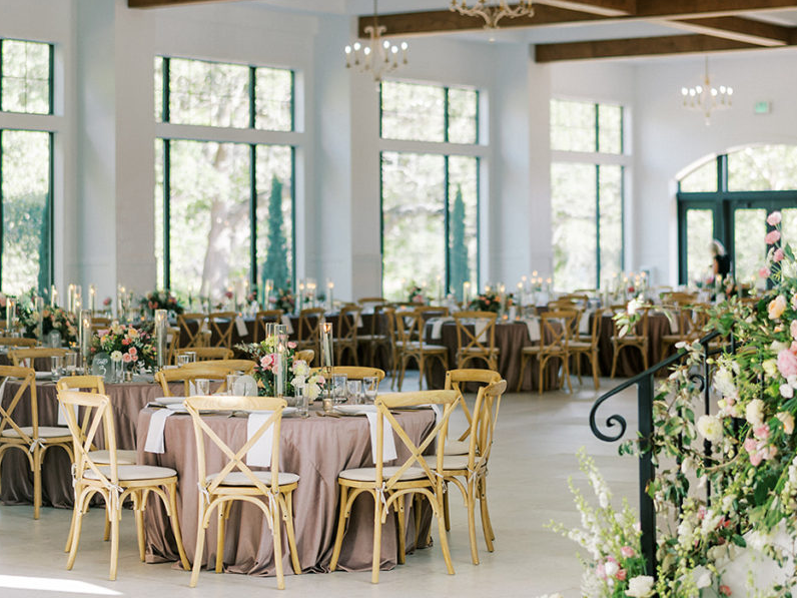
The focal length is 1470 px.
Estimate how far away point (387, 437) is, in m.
7.316
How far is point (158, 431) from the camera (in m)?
7.492
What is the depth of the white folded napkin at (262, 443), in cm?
709.8
